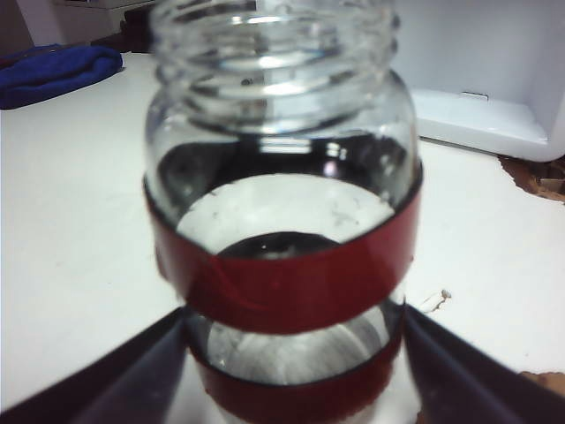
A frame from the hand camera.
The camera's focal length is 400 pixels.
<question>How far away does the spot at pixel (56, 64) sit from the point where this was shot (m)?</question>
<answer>0.481 meters</answer>
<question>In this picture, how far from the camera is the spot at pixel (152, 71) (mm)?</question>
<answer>516 millimeters</answer>
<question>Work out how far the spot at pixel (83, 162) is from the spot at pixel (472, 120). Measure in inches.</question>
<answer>11.7 inches</answer>
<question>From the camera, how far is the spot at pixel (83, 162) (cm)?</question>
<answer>32.4 centimeters</answer>
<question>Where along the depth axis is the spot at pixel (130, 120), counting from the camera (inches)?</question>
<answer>15.3 inches</answer>
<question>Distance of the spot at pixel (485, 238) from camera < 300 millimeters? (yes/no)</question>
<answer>Yes</answer>
